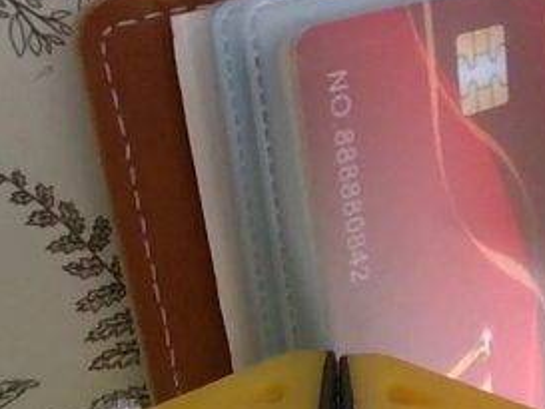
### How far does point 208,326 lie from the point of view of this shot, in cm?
I'd estimate 10.0 centimeters.

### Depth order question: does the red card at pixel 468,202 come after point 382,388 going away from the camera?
Yep

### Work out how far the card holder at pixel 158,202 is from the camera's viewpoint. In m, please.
I'd say 0.092 meters.

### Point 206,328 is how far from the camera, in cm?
It's roughly 10.0 centimeters from the lens.

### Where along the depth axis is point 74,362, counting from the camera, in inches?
Estimated at 3.9 inches.

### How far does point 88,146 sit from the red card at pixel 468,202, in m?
About 0.049 meters apart.

